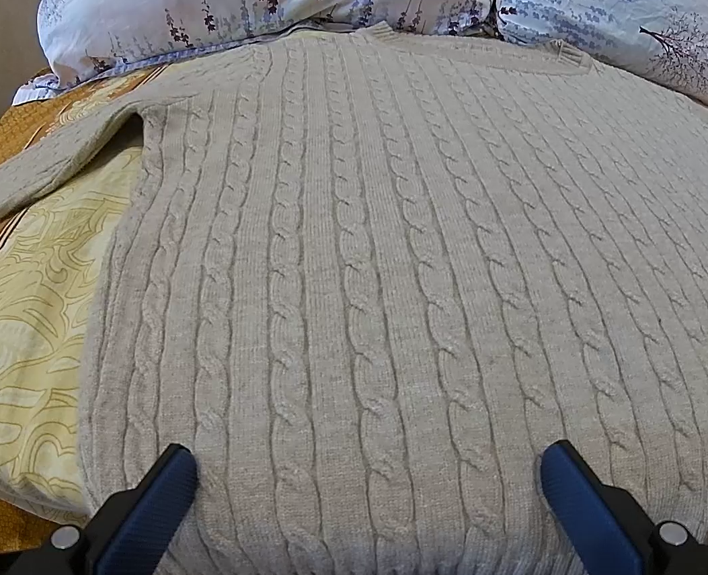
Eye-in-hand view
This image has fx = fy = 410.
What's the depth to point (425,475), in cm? The depth is 10.1 centimetres.
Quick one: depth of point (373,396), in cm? Around 11.6 centimetres.
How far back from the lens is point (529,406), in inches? Close to 4.4 inches.
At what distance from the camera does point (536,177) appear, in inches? Depth: 7.3 inches.
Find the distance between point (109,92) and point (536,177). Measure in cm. 39.0 centimetres
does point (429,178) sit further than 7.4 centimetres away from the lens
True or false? True
